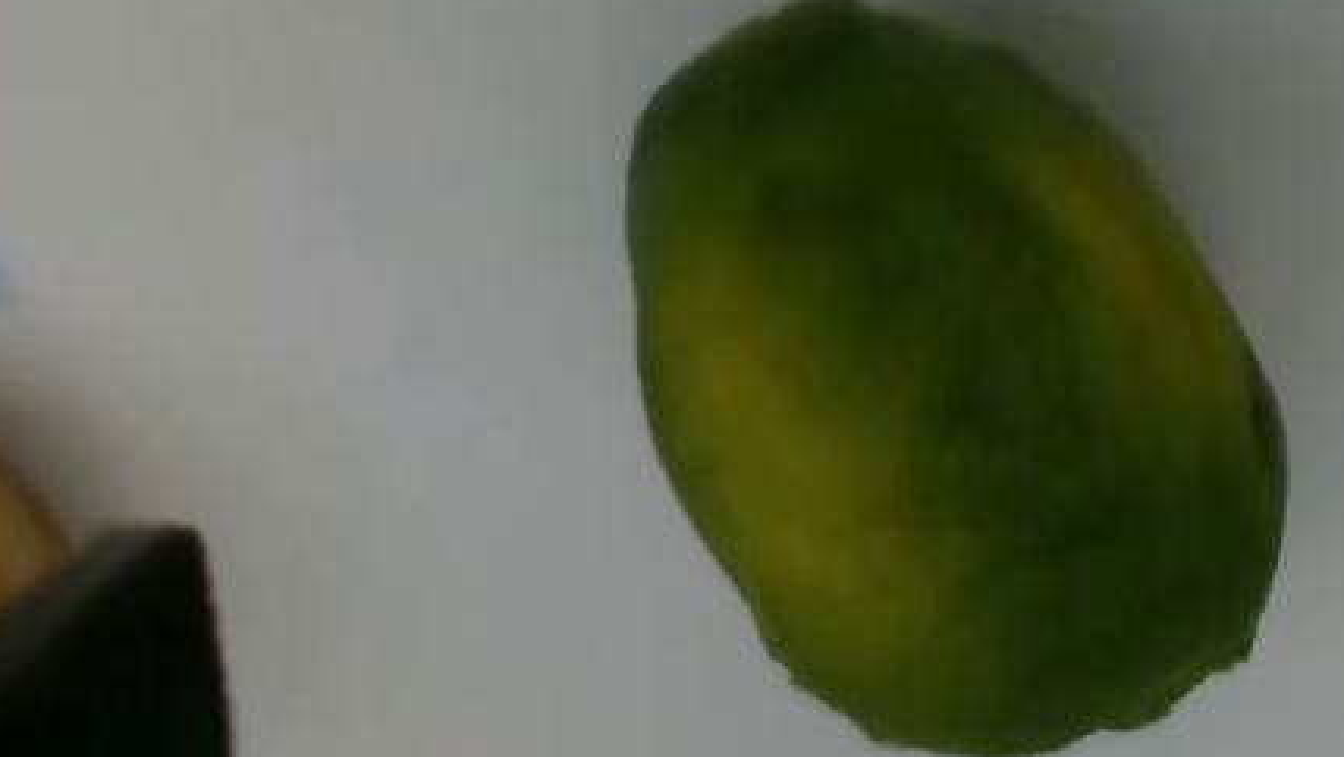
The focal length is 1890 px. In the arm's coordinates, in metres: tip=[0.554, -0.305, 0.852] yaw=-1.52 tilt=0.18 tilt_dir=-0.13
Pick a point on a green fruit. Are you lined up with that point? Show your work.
Green fruit: pixel (962, 406)
Going straight down, the gripper lands at: (904, 275)
Error right in the image ≈ 0.005 m
Error up in the image ≈ -0.012 m
Image right, in the arm's axes = (cos(yaw), sin(yaw)) = (cos(-1.52), sin(-1.52)) = (0.051, -0.999)
Image up, in the arm's axes = (-sin(yaw), cos(yaw)) = (0.999, 0.051)
Move = error right × image right + error up × image up = 0.005 × (0.051, -0.999) + (-0.012) × (0.999, 0.051) = (-0.012, -0.006) m
New position = tip + move = (0.554, -0.305) + (-0.012, -0.006) = (0.542, -0.311) m
Distance to move = √((-0.012)² + (-0.006)²) = 0.013 m
Lined up (within 0.02 m)? 0.013 < 0.02, so yes
